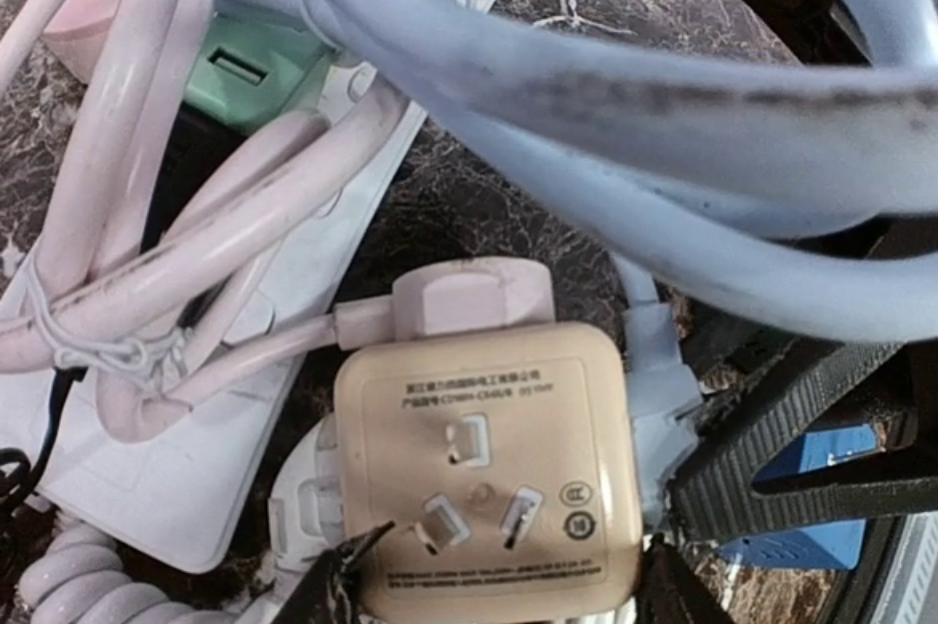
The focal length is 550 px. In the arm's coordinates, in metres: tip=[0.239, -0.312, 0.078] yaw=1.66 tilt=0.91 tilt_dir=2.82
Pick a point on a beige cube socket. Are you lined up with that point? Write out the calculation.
Beige cube socket: at (485, 442)
Going straight down, the gripper lands at: (511, 579)
Gap right in the picture ≈ -0.007 m
Gap up in the picture ≈ 0.026 m
Picture right, in the arm's axes = (cos(yaw), sin(yaw)) = (cos(1.66), sin(1.66)) = (-0.089, 0.996)
Picture up, in the arm's axes = (-sin(yaw), cos(yaw)) = (-0.996, -0.089)
Move = gap right * picture right + gap up * picture up = -0.007 * (-0.089, 0.996) + 0.026 * (-0.996, -0.089) = (-0.025, -0.009) m
Goal = tip + move = (0.239, -0.312) + (-0.025, -0.009) = (0.214, -0.321) m
Distance to move = sqrt((-0.025)^2 + (-0.009)^2) = 0.027 m
Lined up (within 0.02 m)? 0.027 >= 0.02, so no
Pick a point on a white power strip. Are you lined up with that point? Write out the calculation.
White power strip: at (165, 495)
Going straight down, the gripper lands at: (511, 579)
Gap right in the picture ≈ -0.067 m
Gap up in the picture ≈ 0.011 m
Picture right, in the arm's axes = (cos(yaw), sin(yaw)) = (cos(1.66), sin(1.66)) = (-0.089, 0.996)
Picture up, in the arm's axes = (-sin(yaw), cos(yaw)) = (-0.996, -0.089)
Move = gap right * picture right + gap up * picture up = -0.067 * (-0.089, 0.996) + 0.011 * (-0.996, -0.089) = (-0.005, -0.068) m
Goal = tip + move = (0.239, -0.312) + (-0.005, -0.068) = (0.234, -0.380) m
Distance to move = sqrt((-0.005)^2 + (-0.068)^2) = 0.068 m
Lined up (within 0.02 m)? 0.068 >= 0.02, so no
